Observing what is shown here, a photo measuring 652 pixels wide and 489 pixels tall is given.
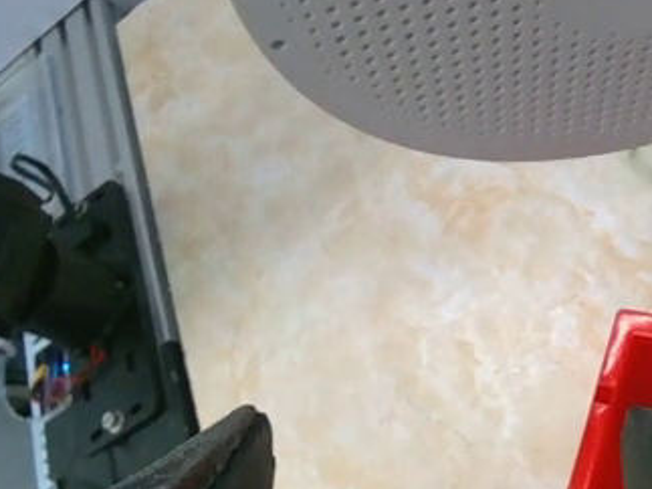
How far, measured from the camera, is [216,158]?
24.86 inches

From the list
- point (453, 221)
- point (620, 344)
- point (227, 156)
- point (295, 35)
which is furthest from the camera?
point (227, 156)

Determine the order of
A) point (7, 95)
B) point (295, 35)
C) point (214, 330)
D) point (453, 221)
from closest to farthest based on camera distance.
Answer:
point (295, 35), point (453, 221), point (214, 330), point (7, 95)

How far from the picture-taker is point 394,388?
0.47m

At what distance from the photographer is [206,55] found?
0.68m

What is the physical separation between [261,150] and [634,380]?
1.142ft

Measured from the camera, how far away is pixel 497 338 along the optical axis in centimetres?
44.4

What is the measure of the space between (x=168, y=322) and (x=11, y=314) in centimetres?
9.8

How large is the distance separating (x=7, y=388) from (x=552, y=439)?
1.387 ft

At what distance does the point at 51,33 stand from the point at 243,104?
269 millimetres

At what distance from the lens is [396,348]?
0.48 meters

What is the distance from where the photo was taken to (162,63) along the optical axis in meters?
0.71

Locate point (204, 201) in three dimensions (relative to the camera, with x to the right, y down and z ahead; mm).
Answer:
(-79, -29, 624)

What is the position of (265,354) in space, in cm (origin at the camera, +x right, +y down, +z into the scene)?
(-3.4, 6.7, 53.8)

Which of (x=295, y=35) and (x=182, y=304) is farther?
(x=182, y=304)

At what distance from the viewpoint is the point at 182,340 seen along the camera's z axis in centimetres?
58.6

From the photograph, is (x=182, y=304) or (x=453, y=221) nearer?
(x=453, y=221)

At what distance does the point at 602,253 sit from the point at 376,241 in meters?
0.14

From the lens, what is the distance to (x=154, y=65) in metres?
0.72

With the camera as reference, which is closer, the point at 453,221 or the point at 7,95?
the point at 453,221

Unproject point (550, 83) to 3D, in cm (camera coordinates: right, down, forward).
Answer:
(5.2, -3.7, 19.8)

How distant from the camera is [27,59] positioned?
0.83 meters

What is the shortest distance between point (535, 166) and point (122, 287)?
296 millimetres
